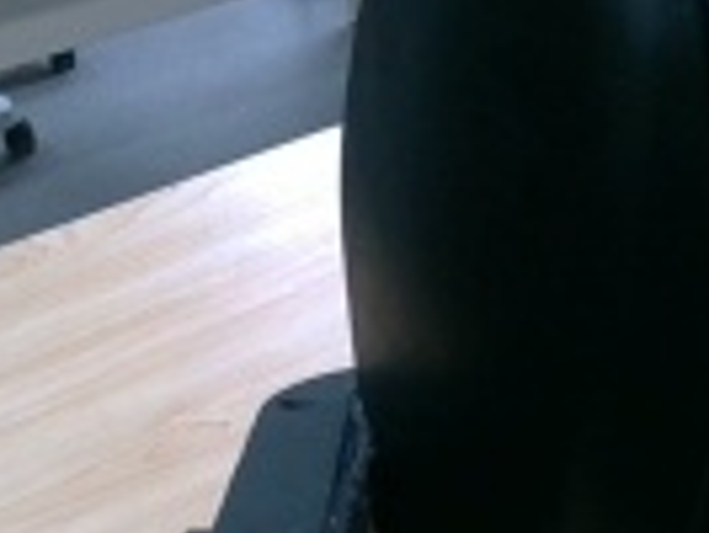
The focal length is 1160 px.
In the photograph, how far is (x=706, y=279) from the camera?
0.070 metres

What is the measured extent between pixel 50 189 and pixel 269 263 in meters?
1.449

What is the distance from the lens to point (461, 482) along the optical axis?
8.8 centimetres

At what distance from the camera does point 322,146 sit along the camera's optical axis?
1.970ft

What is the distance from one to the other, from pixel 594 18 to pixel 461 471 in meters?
0.035

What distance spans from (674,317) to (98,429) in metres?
0.387

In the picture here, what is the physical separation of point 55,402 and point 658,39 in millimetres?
412

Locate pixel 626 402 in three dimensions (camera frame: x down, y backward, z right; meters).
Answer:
(0.009, -0.073, 0.017)

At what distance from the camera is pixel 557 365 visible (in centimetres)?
7.6

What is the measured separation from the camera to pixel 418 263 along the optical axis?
92mm

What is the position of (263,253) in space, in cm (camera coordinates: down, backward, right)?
(-0.5, -52.4, -3.9)

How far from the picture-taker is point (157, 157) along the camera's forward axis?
192.8 cm

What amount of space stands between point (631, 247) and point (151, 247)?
481 millimetres

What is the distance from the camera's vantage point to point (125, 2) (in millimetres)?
1610

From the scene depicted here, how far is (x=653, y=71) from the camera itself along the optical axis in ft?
0.228

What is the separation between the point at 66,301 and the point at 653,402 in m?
0.462

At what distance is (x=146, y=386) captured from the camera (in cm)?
45.4

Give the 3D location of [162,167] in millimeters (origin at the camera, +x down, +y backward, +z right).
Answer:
(-152, -1903, -302)
